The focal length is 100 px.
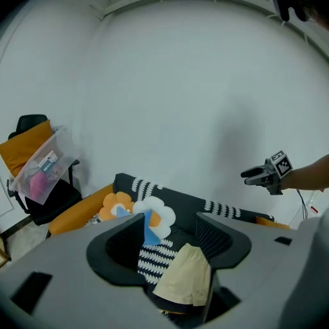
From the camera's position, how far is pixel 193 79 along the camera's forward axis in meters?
0.514

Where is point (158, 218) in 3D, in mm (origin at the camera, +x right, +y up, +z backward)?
(-47, -388, -647)

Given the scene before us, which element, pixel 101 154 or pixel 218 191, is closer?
pixel 218 191

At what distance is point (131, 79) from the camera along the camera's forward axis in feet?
2.022

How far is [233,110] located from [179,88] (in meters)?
0.389

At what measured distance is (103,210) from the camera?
0.628m

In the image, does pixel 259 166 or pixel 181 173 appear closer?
pixel 259 166

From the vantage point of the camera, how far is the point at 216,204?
0.658 m

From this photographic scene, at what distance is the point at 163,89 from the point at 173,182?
0.691 m

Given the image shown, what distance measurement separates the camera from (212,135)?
1.894 feet

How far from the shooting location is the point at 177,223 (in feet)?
2.263

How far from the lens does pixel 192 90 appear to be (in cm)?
53.7

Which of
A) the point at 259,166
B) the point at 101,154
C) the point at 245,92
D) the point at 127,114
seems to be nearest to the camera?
the point at 259,166

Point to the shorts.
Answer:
(184, 276)

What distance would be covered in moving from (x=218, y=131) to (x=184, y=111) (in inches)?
10.08

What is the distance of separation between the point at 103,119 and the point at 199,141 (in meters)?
0.853

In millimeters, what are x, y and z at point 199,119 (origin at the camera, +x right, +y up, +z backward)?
(226, 297, -575)

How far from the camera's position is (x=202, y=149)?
0.618 meters
